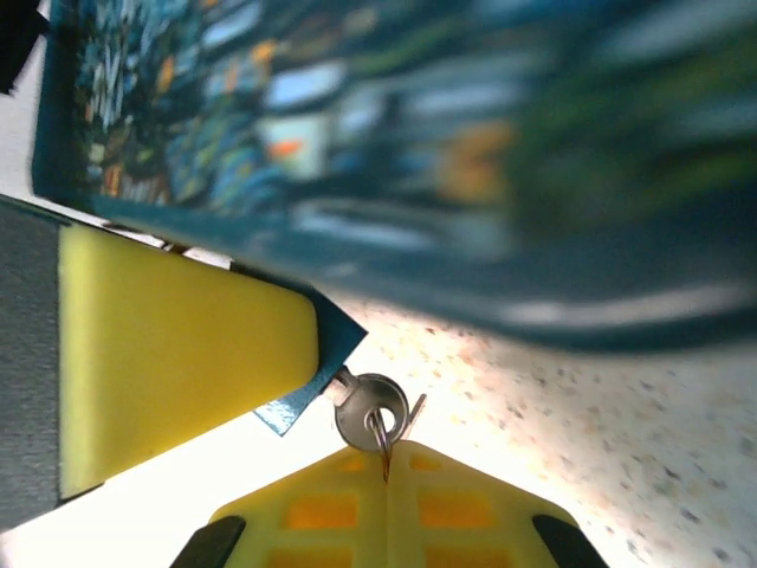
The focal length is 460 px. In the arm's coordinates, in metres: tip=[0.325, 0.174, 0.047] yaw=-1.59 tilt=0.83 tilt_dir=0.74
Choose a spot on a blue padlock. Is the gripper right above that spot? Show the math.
Blue padlock: pixel (338, 339)
Where the gripper would land: (472, 430)
Error right in the image: about 0.001 m
Error up in the image: about 0.025 m
Image right, in the arm's axes = (cos(yaw), sin(yaw)) = (cos(-1.59), sin(-1.59)) = (-0.019, -1.000)
Image up, in the arm's axes = (-sin(yaw), cos(yaw)) = (1.000, -0.019)
Move = error right * image right + error up * image up = 0.001 * (-0.019, -1.000) + 0.025 * (1.000, -0.019) = (0.025, -0.001) m
Goal = tip + move = (0.325, 0.174) + (0.025, -0.001) = (0.350, 0.173) m
Length of the move = sqrt(0.025^2 + (-0.001)^2) = 0.025 m
Lined up (within 0.02 m)? 0.025 >= 0.02, so no
